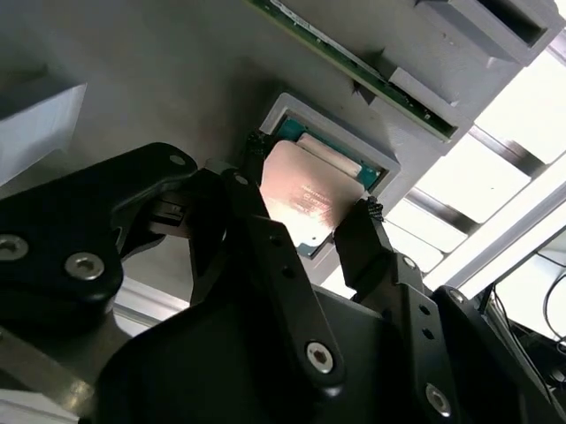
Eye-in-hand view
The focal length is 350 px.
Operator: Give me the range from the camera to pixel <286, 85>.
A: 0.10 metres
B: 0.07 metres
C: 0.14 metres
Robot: C
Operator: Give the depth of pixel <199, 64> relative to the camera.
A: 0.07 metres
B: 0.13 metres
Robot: B
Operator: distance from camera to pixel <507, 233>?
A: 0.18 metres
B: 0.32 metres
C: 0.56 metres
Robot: A
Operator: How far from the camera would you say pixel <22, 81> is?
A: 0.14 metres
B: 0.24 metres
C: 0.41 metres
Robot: A
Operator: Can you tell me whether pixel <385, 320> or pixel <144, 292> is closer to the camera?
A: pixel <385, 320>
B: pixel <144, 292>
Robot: A
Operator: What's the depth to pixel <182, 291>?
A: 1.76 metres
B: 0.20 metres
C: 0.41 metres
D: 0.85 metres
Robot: B
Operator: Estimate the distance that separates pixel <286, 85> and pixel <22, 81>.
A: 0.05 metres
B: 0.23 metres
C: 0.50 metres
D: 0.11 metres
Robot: D
